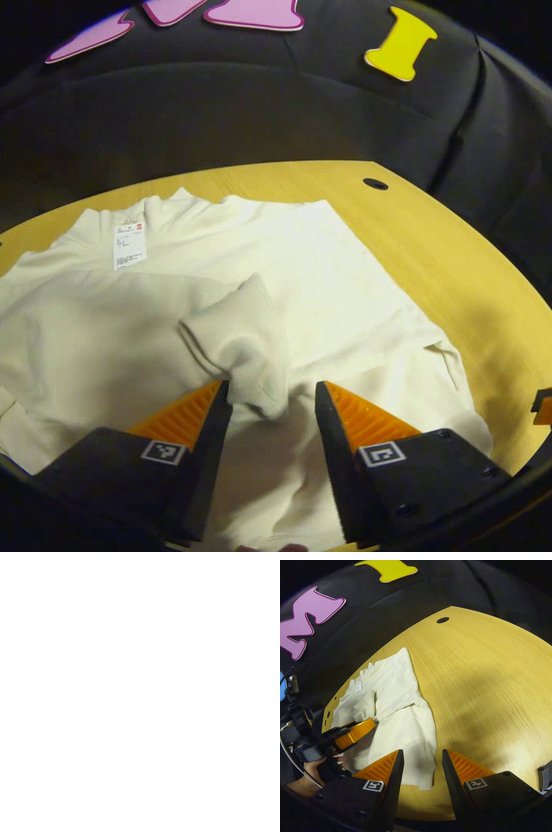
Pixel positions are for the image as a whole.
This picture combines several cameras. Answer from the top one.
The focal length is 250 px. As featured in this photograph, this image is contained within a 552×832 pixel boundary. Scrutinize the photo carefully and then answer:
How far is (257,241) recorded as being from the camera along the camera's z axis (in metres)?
0.258

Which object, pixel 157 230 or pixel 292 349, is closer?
pixel 292 349

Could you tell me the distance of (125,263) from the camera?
0.220 m

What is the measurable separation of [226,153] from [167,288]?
0.309m

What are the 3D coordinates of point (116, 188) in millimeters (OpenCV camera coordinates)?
(-284, -180, 344)

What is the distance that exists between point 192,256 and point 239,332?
0.108 m

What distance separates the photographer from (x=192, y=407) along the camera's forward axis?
10.1 centimetres

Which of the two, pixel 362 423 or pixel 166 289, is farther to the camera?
pixel 166 289

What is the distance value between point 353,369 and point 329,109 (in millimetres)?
450

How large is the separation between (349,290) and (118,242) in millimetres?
255

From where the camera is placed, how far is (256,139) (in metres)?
0.366

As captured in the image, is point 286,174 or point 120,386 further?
point 286,174

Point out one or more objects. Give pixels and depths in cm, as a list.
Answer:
- light wooden table (476, 284): 25.1 cm
- cream long-sleeved garment (108, 337): 17.0 cm

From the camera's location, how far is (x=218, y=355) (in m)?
0.163

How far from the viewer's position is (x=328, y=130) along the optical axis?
0.387 meters

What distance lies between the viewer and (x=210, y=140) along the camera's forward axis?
0.334 m

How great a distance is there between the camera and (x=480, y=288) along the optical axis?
0.810 feet

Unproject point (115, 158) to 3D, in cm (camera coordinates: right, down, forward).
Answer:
(-25.5, -21.3, 28.6)
